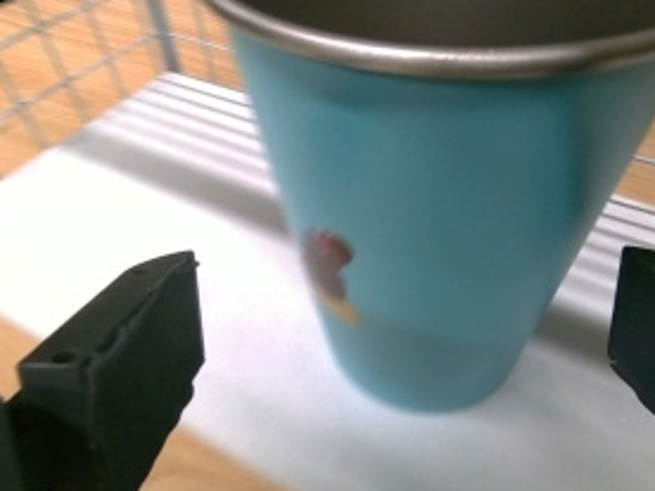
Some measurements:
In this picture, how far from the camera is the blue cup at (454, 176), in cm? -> ~8.5 cm.
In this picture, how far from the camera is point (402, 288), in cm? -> ~11.4 cm.
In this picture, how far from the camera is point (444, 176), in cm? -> ~8.5 cm.
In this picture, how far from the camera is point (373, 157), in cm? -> ~8.7 cm.
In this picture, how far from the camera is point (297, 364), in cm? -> ~18.0 cm.
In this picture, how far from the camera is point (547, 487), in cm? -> ~14.6 cm.
